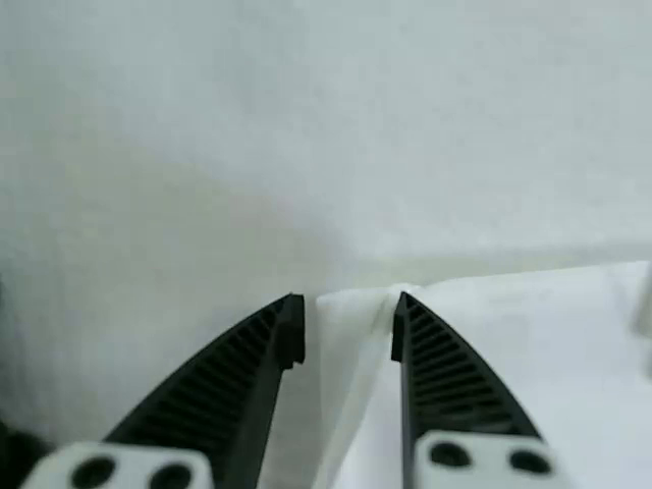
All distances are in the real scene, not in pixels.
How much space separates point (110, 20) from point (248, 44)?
3.9 centimetres

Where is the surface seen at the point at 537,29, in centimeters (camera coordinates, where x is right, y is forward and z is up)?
(5.8, 12.7, 5.9)

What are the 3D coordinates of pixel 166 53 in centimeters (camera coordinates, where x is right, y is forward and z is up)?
(-4.5, 13.2, 5.4)

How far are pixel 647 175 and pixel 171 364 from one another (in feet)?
0.514

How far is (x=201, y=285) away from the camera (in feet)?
0.477

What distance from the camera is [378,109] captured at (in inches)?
5.24

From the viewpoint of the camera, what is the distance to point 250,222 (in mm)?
141

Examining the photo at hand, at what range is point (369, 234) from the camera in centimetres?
14.1

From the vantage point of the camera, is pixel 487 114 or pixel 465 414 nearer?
pixel 465 414

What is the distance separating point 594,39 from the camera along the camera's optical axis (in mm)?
127

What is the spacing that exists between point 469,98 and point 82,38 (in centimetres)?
11.2

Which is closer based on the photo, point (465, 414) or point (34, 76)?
point (465, 414)

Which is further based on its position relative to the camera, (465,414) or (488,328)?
(488,328)

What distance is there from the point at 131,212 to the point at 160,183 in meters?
0.013

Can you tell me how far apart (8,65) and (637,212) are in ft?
0.622

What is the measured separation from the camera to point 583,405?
5.93 inches

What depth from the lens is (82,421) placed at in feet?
0.505

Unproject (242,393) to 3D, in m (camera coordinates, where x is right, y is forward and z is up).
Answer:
(-0.017, 0.094, -0.031)

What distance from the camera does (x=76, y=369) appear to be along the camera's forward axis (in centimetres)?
15.1

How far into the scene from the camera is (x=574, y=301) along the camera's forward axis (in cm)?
14.4

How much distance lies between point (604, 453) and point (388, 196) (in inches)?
4.47
